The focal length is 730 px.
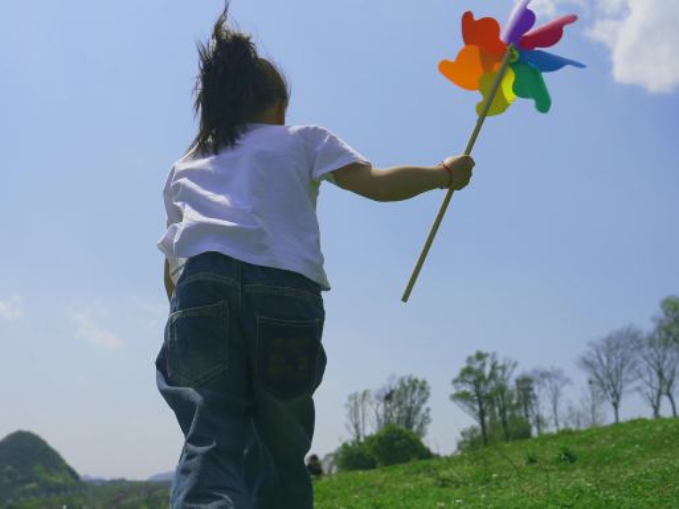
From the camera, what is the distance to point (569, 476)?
6.91 metres

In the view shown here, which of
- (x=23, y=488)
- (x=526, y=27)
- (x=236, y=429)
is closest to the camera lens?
(x=236, y=429)

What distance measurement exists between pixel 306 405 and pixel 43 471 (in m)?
24.8

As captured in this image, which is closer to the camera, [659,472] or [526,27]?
[526,27]

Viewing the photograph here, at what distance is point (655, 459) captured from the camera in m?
7.98

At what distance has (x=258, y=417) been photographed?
2204mm

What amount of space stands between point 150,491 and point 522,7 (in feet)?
40.3

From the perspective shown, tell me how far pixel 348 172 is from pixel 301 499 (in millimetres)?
1075

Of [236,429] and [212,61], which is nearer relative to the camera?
[236,429]

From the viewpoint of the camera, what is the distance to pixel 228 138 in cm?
254

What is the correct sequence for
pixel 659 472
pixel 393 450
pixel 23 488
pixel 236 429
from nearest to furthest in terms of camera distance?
pixel 236 429
pixel 659 472
pixel 393 450
pixel 23 488

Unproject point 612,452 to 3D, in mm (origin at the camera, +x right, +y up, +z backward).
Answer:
(3282, -2393, -8873)

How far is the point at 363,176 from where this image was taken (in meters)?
2.41

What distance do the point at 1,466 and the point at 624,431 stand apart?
20.7 m

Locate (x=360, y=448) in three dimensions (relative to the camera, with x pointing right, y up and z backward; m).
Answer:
(0.54, -5.03, -18.80)

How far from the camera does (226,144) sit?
2.53m

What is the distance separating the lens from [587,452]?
9.01 m

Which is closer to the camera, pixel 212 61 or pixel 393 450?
pixel 212 61

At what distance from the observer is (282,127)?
99.4 inches

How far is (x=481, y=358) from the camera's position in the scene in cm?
3794

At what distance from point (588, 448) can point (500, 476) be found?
8.15 ft

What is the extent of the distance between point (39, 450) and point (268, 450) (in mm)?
26946

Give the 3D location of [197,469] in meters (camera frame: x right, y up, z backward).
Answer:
(-0.38, -0.58, -1.95)
